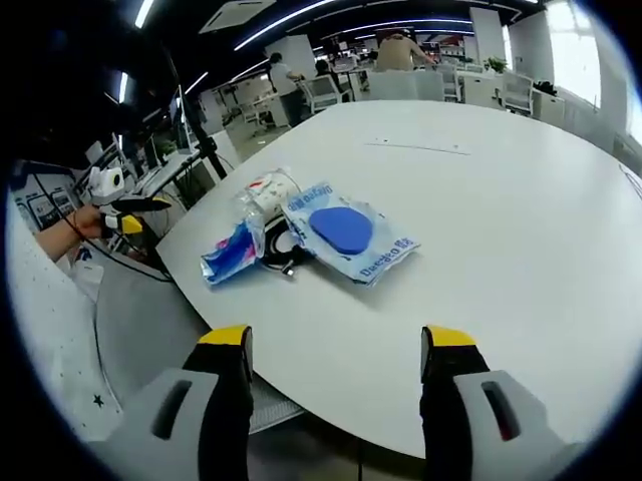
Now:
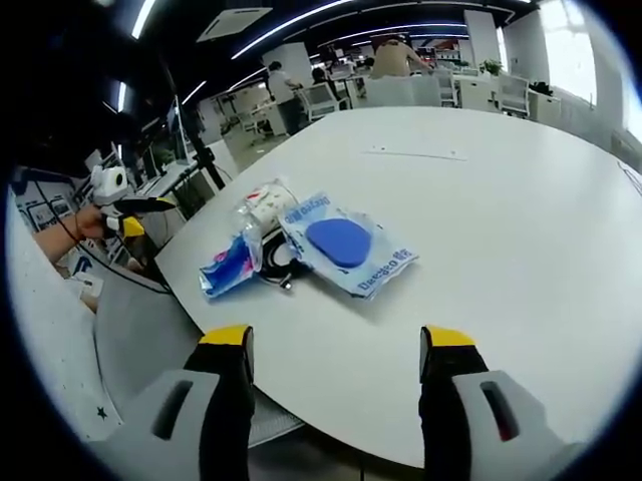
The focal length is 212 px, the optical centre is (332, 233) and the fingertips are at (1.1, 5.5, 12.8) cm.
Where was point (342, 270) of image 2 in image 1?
[344, 256]
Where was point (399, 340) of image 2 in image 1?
[400, 327]
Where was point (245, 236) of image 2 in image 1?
[248, 223]
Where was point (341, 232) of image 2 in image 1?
[344, 221]
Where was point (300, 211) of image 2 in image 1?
[303, 200]
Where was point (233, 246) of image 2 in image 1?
[235, 232]
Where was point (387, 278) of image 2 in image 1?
[389, 265]
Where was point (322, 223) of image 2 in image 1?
[325, 212]
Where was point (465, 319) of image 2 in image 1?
[466, 309]
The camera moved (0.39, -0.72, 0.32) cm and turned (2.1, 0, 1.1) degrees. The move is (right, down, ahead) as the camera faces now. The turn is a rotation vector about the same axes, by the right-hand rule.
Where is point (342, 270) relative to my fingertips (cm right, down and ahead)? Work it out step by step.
Match in image 1: (344, 256)
Lens distortion: small
Corrected for the turn = (344, 256) rotated by (-2.1, 0, -1.1) degrees = (345, 264)
Disparity in y = 264 − 270 = -6 px, too small to triangulate
Depth ≈ 26.3 cm
Right of the camera = (x − centre x) × depth ÷ focal length = (342 − 332) × 26.3 ÷ 212 = 1.2 cm
Down from the camera = (y − centre y) × depth ÷ focal length = (270 − 233) × 26.3 ÷ 212 = 4.6 cm
Offset = (right, down, depth) − fingertips = (1.2, 4.6, 26.3) − (1.1, 5.5, 12.8) = (0.1, -0.9, 13.5) cm
Would closing now pinch that exact spot? no
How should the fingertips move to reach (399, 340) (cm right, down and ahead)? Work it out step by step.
Match in image 1: (400, 327)
Lens distortion: too large to triangulate
Depth ≈ 20.4 cm
Right of the camera ≈ 7.4 cm
Down from the camera ≈ 11.8 cm
Offset = (right, down, depth) − fingertips = (7.4, 11.8, 20.4) − (1.1, 5.5, 12.8) = (6.3, 6.3, 7.6) cm
Would closing now pinch that exact spot? no
